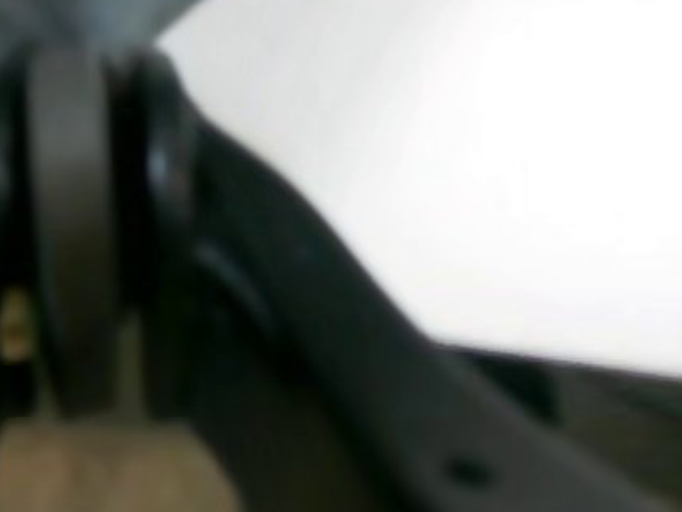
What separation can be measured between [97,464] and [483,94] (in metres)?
0.93

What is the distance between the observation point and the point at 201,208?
8.7cm

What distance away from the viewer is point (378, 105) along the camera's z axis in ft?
0.44

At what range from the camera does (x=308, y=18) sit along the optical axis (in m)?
0.13

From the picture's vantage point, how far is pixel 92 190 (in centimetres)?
8.6

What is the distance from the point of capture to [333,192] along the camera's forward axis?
0.14 m

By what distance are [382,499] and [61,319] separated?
0.136 ft

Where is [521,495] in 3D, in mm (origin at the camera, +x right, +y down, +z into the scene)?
(10, 15, 61)

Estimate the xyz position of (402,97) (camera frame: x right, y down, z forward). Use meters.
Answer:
(0.008, -0.024, 0.135)

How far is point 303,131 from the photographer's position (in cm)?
13.5

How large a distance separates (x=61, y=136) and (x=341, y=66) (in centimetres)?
5.7

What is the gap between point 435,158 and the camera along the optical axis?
0.14 meters

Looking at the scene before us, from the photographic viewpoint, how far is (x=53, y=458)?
0.96 m

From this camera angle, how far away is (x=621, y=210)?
15.0 centimetres

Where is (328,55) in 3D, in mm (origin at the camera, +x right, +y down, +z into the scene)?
(-2, -29, 131)
